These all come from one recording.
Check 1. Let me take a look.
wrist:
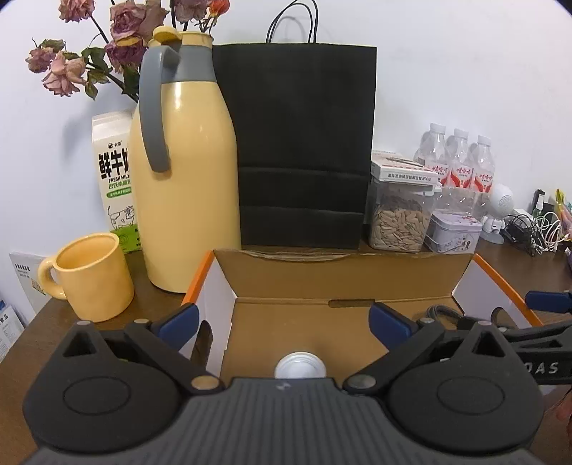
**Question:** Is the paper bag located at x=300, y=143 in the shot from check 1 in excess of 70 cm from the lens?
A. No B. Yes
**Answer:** A

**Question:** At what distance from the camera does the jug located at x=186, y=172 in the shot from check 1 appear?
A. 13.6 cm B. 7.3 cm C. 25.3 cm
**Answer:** C

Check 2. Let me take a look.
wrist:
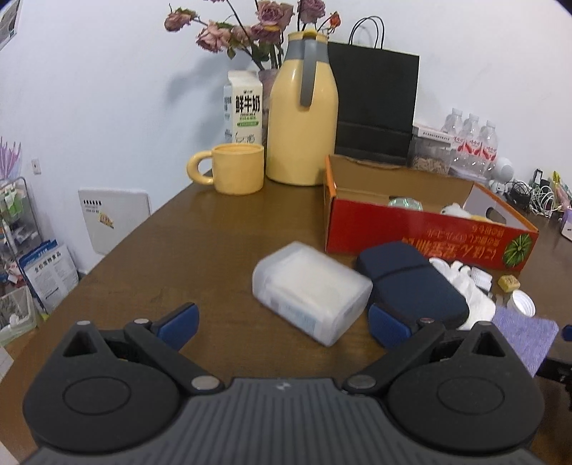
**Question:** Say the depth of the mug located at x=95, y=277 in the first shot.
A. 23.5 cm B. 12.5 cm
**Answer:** A

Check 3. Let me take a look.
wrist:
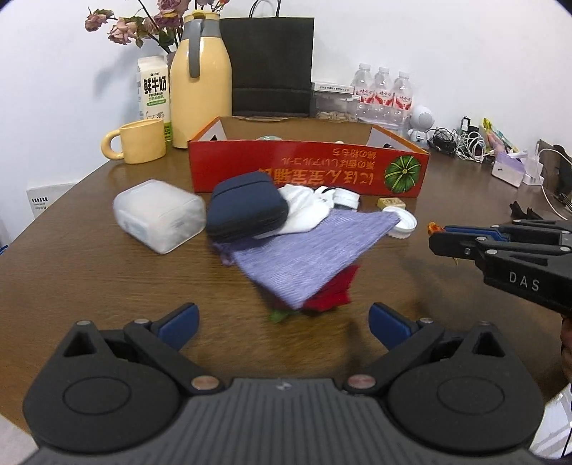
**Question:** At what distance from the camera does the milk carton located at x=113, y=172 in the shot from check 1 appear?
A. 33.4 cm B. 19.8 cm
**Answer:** A

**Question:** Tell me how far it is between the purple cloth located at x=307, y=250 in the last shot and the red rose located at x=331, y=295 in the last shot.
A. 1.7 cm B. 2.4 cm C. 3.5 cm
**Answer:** C

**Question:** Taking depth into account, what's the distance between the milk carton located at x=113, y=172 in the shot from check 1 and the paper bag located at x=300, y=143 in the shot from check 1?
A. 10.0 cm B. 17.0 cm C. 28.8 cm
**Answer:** C

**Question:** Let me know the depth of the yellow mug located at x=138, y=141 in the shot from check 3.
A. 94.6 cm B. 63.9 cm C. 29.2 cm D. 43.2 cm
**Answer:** D

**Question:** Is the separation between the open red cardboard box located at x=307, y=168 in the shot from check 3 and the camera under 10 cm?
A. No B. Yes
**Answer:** A

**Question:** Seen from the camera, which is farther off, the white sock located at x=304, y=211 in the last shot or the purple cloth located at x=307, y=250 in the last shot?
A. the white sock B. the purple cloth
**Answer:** A

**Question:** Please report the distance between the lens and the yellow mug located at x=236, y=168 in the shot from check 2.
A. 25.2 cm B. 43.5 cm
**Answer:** B

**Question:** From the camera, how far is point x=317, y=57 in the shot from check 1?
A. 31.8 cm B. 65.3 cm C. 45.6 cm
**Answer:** A

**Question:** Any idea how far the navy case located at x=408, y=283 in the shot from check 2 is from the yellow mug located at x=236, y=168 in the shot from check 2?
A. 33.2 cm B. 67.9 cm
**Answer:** A

